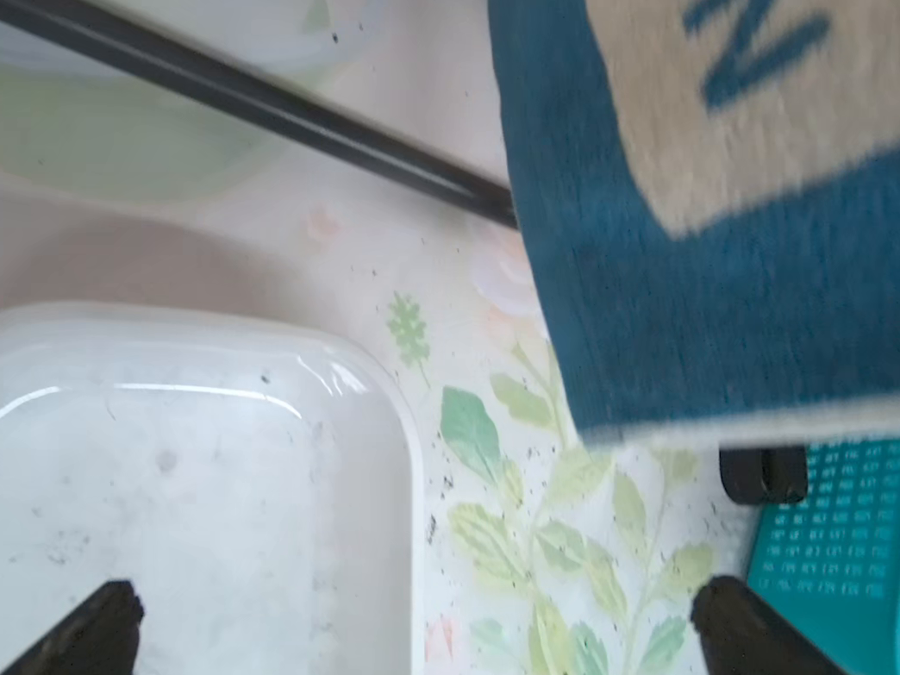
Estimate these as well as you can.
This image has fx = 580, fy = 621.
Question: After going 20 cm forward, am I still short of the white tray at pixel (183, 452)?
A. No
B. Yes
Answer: A

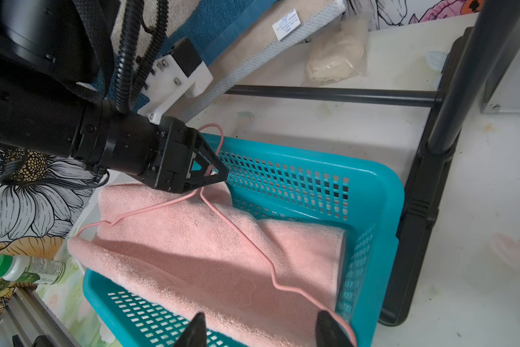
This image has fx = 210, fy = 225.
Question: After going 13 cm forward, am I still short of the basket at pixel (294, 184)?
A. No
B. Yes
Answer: B

